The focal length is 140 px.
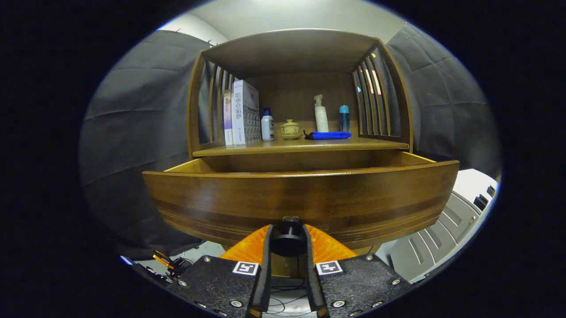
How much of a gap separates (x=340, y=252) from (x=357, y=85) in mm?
626

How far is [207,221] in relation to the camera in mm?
150

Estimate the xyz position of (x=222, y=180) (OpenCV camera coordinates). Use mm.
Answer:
(-65, 19, 135)

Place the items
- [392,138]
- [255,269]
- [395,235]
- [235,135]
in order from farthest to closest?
[235,135]
[392,138]
[395,235]
[255,269]

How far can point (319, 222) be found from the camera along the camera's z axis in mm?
136

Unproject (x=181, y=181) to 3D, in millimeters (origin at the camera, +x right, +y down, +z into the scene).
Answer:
(-131, 24, 142)

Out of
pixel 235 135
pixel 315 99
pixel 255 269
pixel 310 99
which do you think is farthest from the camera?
pixel 310 99

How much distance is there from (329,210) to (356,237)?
61 millimetres

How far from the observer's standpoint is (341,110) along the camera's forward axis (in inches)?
17.41

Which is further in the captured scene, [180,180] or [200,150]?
[200,150]

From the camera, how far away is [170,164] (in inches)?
24.58

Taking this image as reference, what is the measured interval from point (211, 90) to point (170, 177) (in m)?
0.343

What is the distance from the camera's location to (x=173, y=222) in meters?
0.162

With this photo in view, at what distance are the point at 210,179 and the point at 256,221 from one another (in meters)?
0.071

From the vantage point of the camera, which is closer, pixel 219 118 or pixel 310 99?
pixel 219 118

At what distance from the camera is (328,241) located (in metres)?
0.097

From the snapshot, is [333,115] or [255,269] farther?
[333,115]

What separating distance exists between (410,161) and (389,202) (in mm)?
154

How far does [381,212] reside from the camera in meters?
0.128

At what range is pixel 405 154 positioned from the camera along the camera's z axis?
22.0 cm

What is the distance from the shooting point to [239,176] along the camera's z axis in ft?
0.441

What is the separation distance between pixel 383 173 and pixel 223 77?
550mm

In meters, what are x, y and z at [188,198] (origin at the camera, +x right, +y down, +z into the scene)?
(-0.125, 0.049, 0.146)
